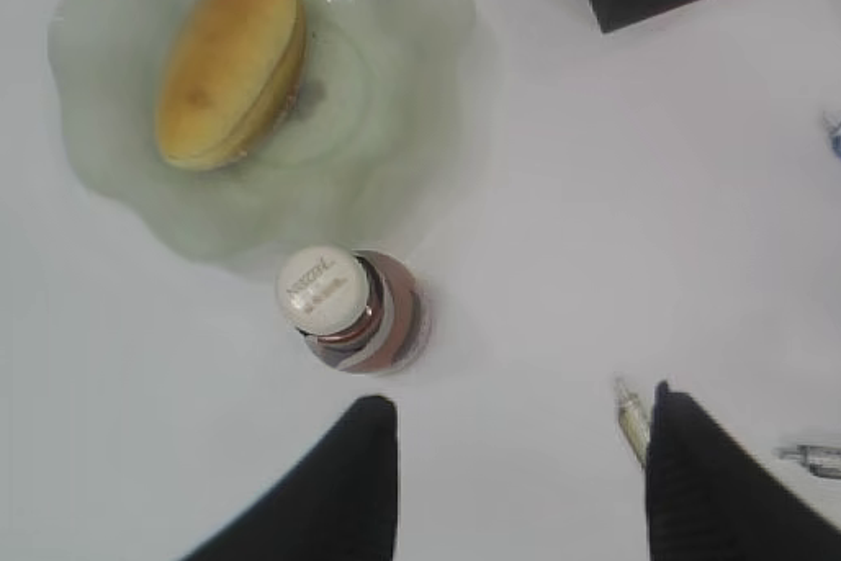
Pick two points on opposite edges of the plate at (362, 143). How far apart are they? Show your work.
Actual span ≈ 20.6 cm
Edges: (53, 67), (455, 67)
Span in the image = 455 − 53 = 402 px
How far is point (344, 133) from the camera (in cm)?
46.7
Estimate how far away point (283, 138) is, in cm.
46.4
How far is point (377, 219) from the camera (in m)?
0.46
